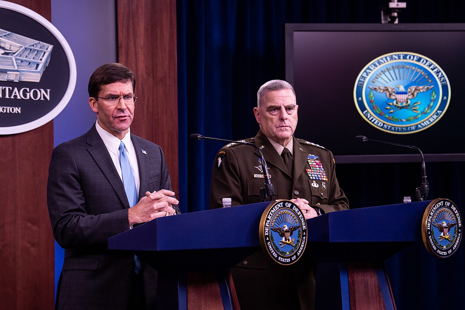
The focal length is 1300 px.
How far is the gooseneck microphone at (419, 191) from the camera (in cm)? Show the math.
Edge pixels: (360, 135), (425, 199)
True size across the line of sight: about 31.6 cm
Apparent size = sqrt((425 - 360)^2 + (199 - 135)^2) = 91 px
Depth = focal length * true size / apparent size = 1300 * 31.6 / 91 = 451.4 cm
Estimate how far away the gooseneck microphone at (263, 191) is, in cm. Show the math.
Edge pixels: (196, 133), (270, 200)
True size across the line of sight: about 32.6 cm
Apparent size = sqrt((270 - 196)^2 + (200 - 133)^2) = 100 px
Depth = focal length * true size / apparent size = 1300 * 32.6 / 100 = 423.8 cm
